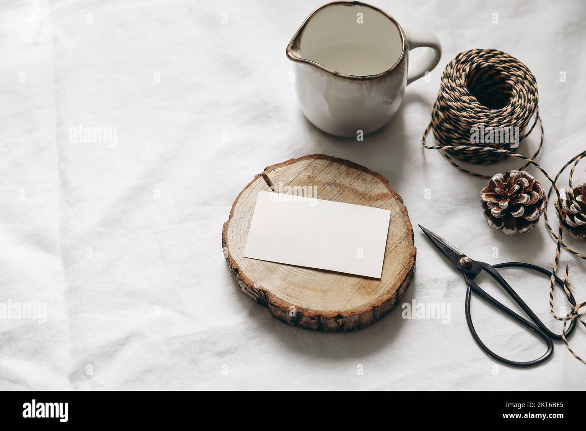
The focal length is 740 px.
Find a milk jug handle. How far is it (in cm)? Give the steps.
Position in the image: (427, 57)
Opposite edges: (418, 78), (425, 29)
Span in the image = √((425 - 418)² + (78 - 29)²) = 49 px
Real span ≈ 3.4 cm
Depth = focal length · real span / span in the image = 740 · 3.4 / 49 = 51.3 cm
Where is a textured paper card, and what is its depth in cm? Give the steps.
Position in the image: (318, 234)
Opposite edges: (250, 224), (386, 243)
Span in the image = √((386 - 250)² + (243 - 224)²) = 137 px
Real span ≈ 8.8 cm
Depth = focal length · real span / span in the image = 740 · 8.8 / 137 = 47.5 cm
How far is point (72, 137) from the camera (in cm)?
54.3
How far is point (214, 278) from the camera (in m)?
0.493
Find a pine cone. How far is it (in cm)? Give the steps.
Position in the image: (513, 202)
Opposite edges: (484, 216), (541, 185)
Span in the image = √((541 - 484)² + (216 - 185)²) = 65 px
Real span ≈ 4.1 cm
Depth = focal length · real span / span in the image = 740 · 4.1 / 65 = 46.7 cm
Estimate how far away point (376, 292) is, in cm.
45.8
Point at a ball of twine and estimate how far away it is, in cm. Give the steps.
Position in the image: (484, 104)
Opposite edges: (450, 162), (513, 57)
Span in the image = √((513 - 450)² + (162 - 57)²) = 122 px
Real span ≈ 8.1 cm
Depth = focal length · real span / span in the image = 740 · 8.1 / 122 = 49.1 cm
